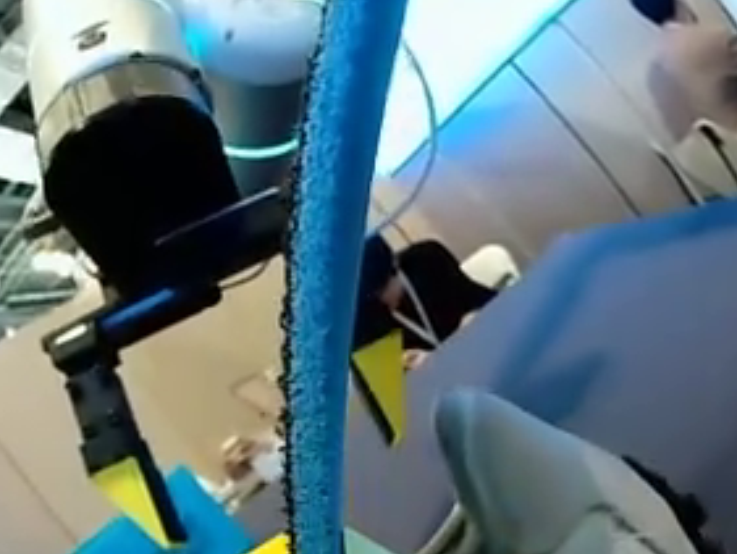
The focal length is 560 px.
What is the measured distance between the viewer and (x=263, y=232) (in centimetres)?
22.2

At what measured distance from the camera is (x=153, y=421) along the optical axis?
2.52 metres

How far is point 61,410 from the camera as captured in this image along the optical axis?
2.22m

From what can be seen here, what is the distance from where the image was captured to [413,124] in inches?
76.12

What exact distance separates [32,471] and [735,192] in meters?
3.00

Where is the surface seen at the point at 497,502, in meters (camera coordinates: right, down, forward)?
(0.028, 0.046, 0.107)

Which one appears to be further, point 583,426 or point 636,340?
point 636,340

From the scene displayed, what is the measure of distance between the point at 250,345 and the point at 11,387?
114.6 cm

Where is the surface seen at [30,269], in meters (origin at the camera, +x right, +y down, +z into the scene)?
(-3.981, -0.158, 5.709)

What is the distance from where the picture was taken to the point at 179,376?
2.50 m

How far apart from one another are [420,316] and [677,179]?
114.0 cm

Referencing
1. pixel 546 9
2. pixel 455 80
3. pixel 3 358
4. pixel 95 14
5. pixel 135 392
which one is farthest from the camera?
pixel 135 392

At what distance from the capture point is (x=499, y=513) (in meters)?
0.10

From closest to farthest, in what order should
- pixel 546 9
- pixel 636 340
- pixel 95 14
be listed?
1. pixel 95 14
2. pixel 636 340
3. pixel 546 9

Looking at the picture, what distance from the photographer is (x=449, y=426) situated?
123 millimetres

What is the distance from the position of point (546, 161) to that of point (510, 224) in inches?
11.27

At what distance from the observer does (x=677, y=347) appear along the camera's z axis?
0.31 m

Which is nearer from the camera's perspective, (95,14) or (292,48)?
(95,14)

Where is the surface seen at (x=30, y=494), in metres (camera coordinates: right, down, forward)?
(-1.423, 0.906, 1.900)

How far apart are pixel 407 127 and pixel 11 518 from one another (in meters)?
2.17

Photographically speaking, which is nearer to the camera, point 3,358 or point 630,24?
point 630,24

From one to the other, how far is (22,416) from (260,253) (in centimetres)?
245.4

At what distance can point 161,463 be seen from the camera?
251.1 cm
